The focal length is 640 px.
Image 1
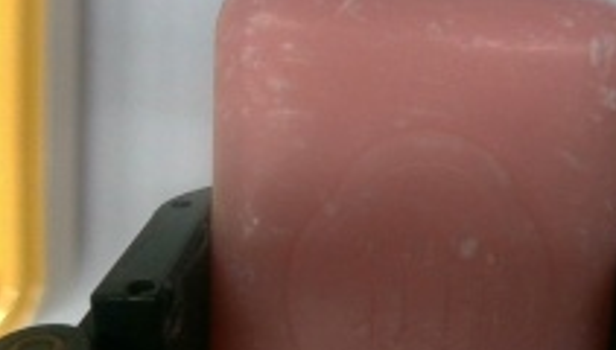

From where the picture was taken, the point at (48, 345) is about 63 mm away.
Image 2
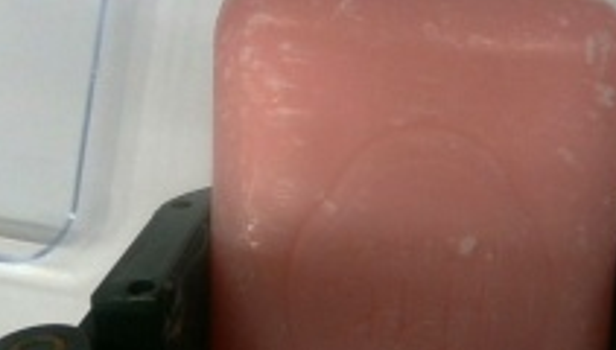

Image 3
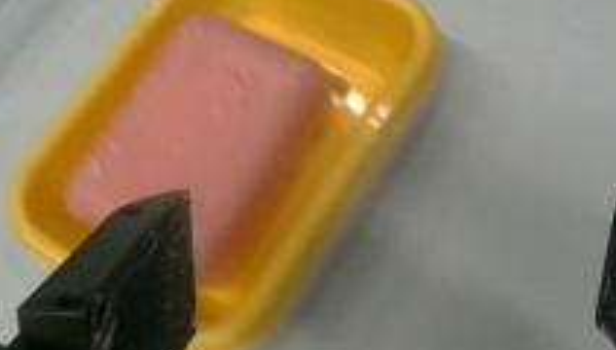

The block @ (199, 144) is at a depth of 185 mm.
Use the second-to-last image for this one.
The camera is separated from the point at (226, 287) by 73 mm.
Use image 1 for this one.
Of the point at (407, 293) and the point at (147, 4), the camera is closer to the point at (407, 293).
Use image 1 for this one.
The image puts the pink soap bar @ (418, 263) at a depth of 67 mm.
